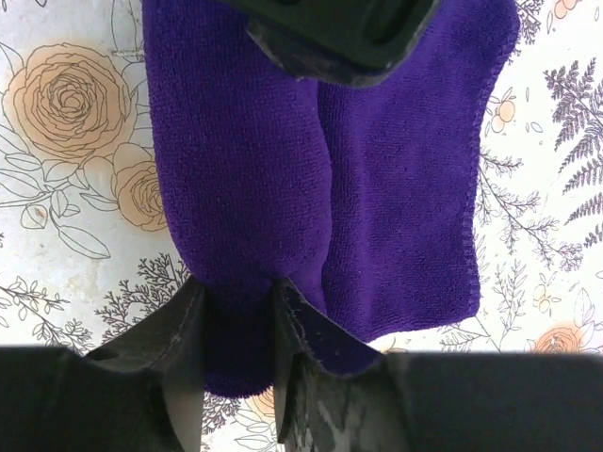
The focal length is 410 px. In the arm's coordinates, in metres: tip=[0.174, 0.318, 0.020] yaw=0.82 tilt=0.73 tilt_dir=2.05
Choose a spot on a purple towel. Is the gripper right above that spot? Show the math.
Purple towel: at (316, 171)
Going straight down, the gripper lands at: (238, 278)
Error right in the image ≈ 0.018 m
Error up in the image ≈ 0.040 m
Image right, in the arm's axes = (cos(yaw), sin(yaw)) = (cos(0.82), sin(0.82)) = (0.682, 0.731)
Image up, in the arm's axes = (-sin(yaw), cos(yaw)) = (-0.731, 0.682)
Move = error right · image right + error up · image up = 0.018 · (0.682, 0.731) + 0.040 · (-0.731, 0.682) = (-0.017, 0.040) m
New position = tip + move = (0.174, 0.318) + (-0.017, 0.040) = (0.157, 0.358) m
Distance to move = √((-0.017)² + 0.040²) = 0.043 m
Lined up (within 0.02 m)? 0.043 ≥ 0.02, so no
